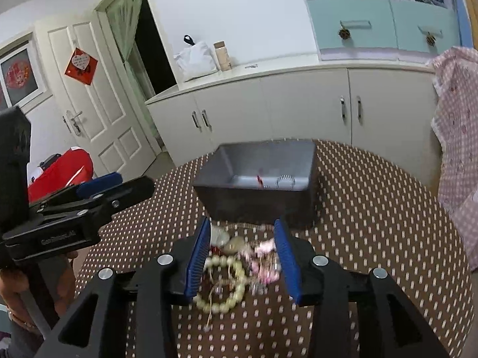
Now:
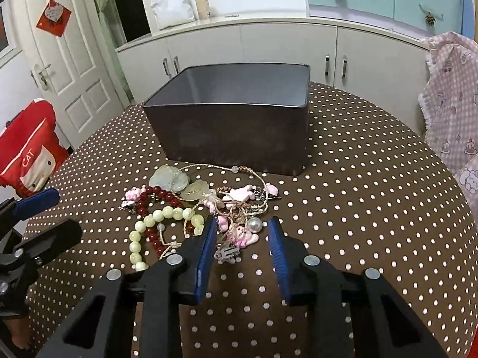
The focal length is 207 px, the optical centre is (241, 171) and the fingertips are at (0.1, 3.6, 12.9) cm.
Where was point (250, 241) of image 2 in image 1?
[274, 279]
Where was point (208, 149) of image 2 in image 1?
[243, 214]
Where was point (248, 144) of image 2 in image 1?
[272, 208]
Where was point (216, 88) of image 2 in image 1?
[245, 165]
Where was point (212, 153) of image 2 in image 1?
[245, 215]
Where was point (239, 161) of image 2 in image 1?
[266, 220]
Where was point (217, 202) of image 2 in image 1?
[251, 253]
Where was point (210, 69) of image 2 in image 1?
[239, 147]
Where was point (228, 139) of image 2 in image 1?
[256, 204]
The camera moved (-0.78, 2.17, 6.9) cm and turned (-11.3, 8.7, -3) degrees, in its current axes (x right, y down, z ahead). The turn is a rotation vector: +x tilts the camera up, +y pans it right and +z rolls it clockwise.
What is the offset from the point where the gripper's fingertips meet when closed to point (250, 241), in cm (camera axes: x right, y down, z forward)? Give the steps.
In image 1: (274, 279)
Lens distortion: too large to triangulate
Depth by eye ≈ 13.7 cm
Right of the camera ≈ 0.7 cm
Down from the camera ≈ 4.8 cm
From the fingertips = (right, down, depth) − fingertips = (0.7, 4.8, 13.7) − (0.1, 3.6, 12.9) = (0.6, 1.2, 0.8) cm
Would the fingertips close on that exact spot? maybe
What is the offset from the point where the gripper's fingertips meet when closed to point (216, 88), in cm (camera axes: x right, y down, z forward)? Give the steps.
In image 1: (245, 165)
Lens distortion: too large to triangulate
Depth by eye ≈ 23.0 cm
Right of the camera ≈ -2.9 cm
Down from the camera ≈ -9.9 cm
From the fingertips = (right, down, depth) − fingertips = (-2.9, -9.9, 23.0) − (0.1, 3.6, 12.9) = (-3.0, -13.5, 10.1) cm
Would the fingertips close on that exact spot? no
